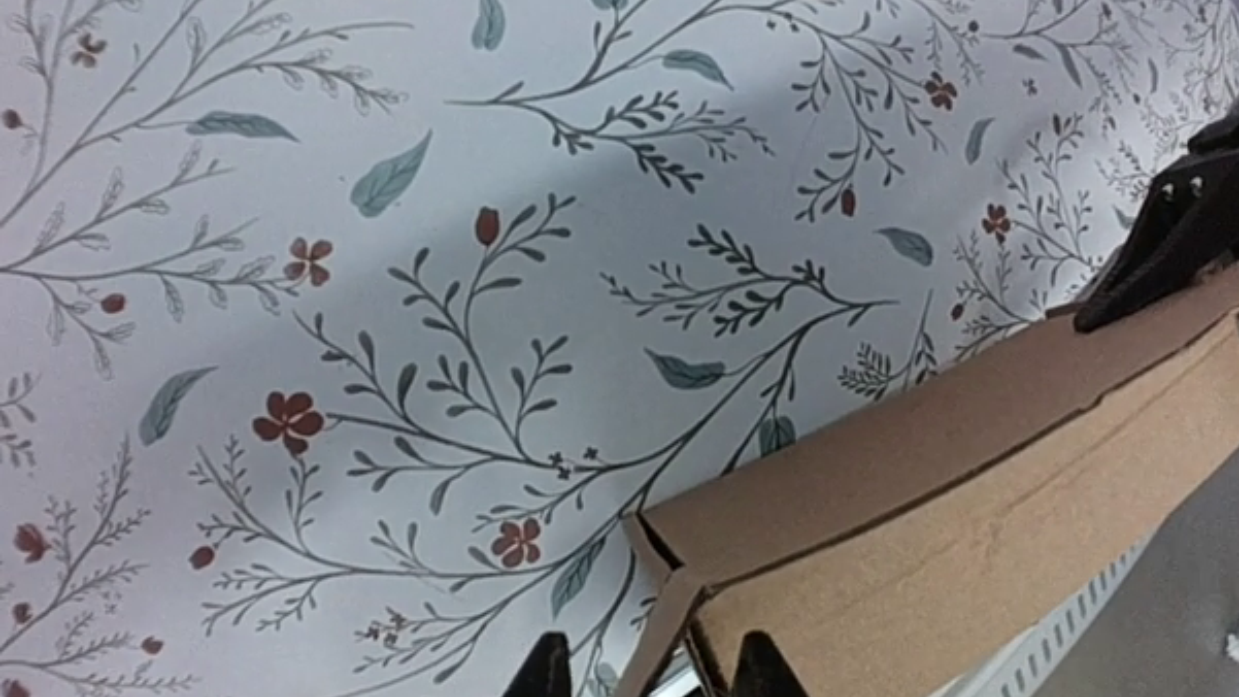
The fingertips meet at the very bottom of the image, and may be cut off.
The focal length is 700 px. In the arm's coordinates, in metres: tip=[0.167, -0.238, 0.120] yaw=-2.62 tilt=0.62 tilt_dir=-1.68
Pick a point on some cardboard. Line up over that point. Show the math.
Cardboard: at (899, 541)
Spot straight below the gripper: (501, 497)
Offset right in the picture ≈ 0.062 m
Offset up in the picture ≈ 0.006 m (measured in the arm's xy plane; from this camera angle, the point appears below the landing spot)
Picture right, in the arm's axes = (cos(yaw), sin(yaw)) = (cos(-2.62), sin(-2.62)) = (-0.867, -0.498)
Picture up, in the arm's axes = (-sin(yaw), cos(yaw)) = (0.498, -0.867)
Move = offset right × picture right + offset up × picture up = 0.062 × (-0.867, -0.498) + 0.006 × (0.498, -0.867) = (-0.051, -0.036) m
New position = tip + move = (0.167, -0.238) + (-0.051, -0.036) = (0.116, -0.274) m
Length of the move = √((-0.051)² + (-0.036)²) = 0.062 m
Lined up to begin with (within 0.02 m)? 0.062 ≥ 0.02, so no
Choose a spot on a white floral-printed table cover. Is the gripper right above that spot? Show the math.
White floral-printed table cover: at (479, 180)
Spot straight below the gripper: (501, 497)
Offset right in the picture ≈ -0.007 m
Offset up in the picture ≈ 0.095 m
Picture right, in the arm's axes = (cos(yaw), sin(yaw)) = (cos(-2.62), sin(-2.62)) = (-0.867, -0.498)
Picture up, in the arm's axes = (-sin(yaw), cos(yaw)) = (0.498, -0.867)
Move = offset right × picture right + offset up × picture up = -0.007 × (-0.867, -0.498) + 0.095 × (0.498, -0.867) = (0.053, -0.079) m
New position = tip + move = (0.167, -0.238) + (0.053, -0.079) = (0.220, -0.317) m
Length of the move = √(0.053² + (-0.079)²) = 0.095 m
Lined up (within 0.02 m)? 0.095 ≥ 0.02, so no
